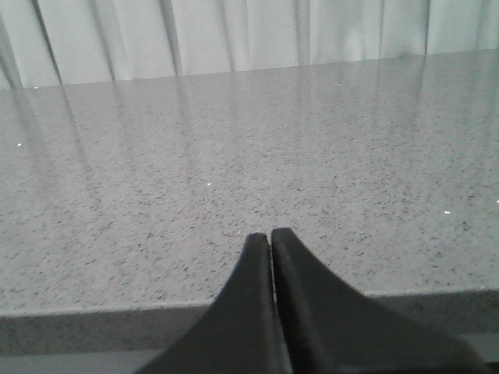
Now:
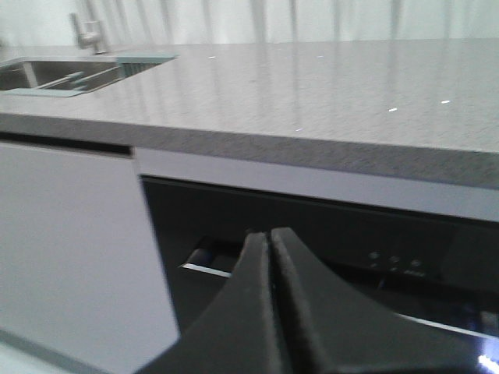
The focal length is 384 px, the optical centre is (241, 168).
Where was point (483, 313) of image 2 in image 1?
out of view
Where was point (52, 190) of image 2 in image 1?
out of view
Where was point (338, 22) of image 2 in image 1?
[107, 59]
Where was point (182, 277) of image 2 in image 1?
out of view
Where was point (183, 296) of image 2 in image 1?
out of view
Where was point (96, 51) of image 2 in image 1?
out of view
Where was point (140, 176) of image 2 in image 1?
out of view
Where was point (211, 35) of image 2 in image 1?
out of view
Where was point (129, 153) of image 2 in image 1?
out of view
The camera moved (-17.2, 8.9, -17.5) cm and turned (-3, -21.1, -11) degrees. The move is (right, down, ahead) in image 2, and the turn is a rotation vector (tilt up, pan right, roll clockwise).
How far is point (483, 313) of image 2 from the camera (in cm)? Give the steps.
In image 1: out of view, so can't triangulate
Depth ≈ 48.4 cm
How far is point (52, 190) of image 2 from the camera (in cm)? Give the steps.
In image 1: out of view, so can't triangulate
Depth ≈ 71.8 cm
